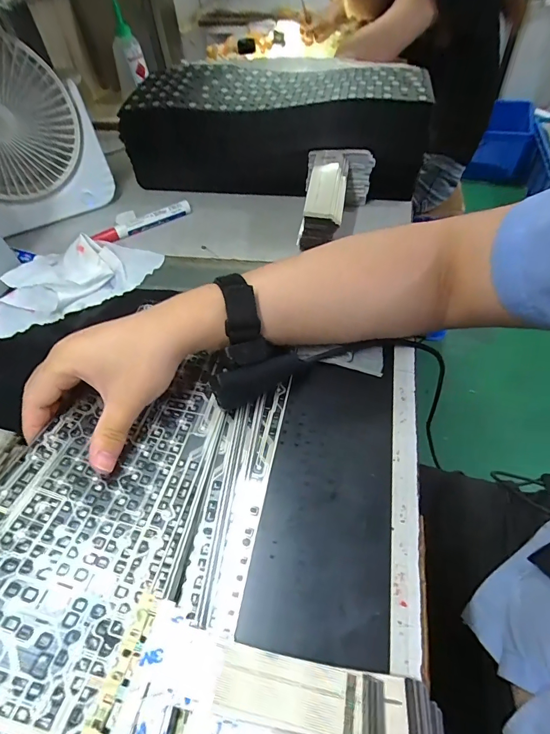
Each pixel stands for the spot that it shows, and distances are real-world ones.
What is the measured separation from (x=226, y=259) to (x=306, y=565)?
0.336 m

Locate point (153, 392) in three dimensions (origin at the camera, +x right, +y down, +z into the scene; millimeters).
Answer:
(-88, 18, 282)

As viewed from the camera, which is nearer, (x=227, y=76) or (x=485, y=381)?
(x=227, y=76)

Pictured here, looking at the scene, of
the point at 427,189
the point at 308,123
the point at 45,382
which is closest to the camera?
the point at 45,382

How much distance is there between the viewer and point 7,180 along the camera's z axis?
47.6 cm

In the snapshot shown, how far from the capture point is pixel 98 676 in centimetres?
19.7

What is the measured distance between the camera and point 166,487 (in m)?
0.273

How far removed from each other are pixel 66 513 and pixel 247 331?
0.171 m

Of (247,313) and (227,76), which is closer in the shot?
(247,313)

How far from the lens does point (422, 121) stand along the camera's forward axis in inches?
17.72

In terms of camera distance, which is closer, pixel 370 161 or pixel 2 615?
pixel 2 615

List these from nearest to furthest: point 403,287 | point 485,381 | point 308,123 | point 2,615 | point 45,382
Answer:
point 2,615 → point 45,382 → point 403,287 → point 308,123 → point 485,381

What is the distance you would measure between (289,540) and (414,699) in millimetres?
101

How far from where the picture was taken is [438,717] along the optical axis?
0.654 ft

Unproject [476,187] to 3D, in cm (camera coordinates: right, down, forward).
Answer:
(112.4, -99.7, 216.5)

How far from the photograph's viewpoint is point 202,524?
262mm

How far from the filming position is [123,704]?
0.192 m

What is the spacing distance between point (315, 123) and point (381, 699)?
1.723 ft

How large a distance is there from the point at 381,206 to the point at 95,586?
50.0cm

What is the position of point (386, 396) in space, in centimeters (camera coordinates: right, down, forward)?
(9.2, 2.5, 32.2)

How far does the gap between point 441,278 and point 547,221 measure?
7.7 cm

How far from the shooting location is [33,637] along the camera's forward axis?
0.203 m

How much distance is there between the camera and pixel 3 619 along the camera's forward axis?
20.5 centimetres
